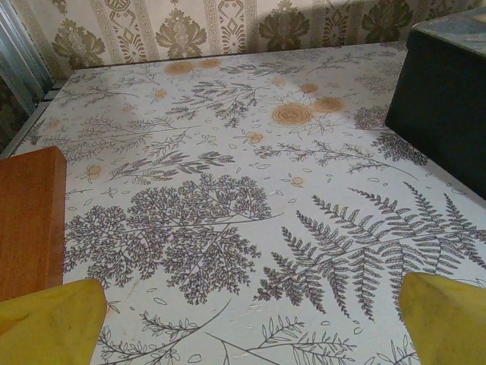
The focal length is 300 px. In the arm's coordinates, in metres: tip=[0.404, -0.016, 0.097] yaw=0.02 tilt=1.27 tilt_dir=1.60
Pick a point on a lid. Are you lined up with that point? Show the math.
Lid: pixel (463, 30)
Spot straight below the gripper: below the picture
Error right in the picture ≈ 0.159 m
Error up in the picture ≈ 0.185 m
Picture right, in the arm's axes = (cos(yaw), sin(yaw)) = (cos(0.02), sin(0.02)) = (1.000, 0.020)
Picture up, in the arm's axes = (-sin(yaw), cos(yaw)) = (-0.020, 1.000)
Move = error right × picture right + error up × picture up = 0.159 × (1.000, 0.020) + 0.185 × (-0.020, 1.000) = (0.155, 0.188) m
Goal = tip + move = (0.404, -0.016) + (0.155, 0.188) = (0.559, 0.172) m
Distance to move = √(0.155² + 0.188²) = 0.244 m
Lined up (within 0.02 m)? 0.244 ≥ 0.02, so no
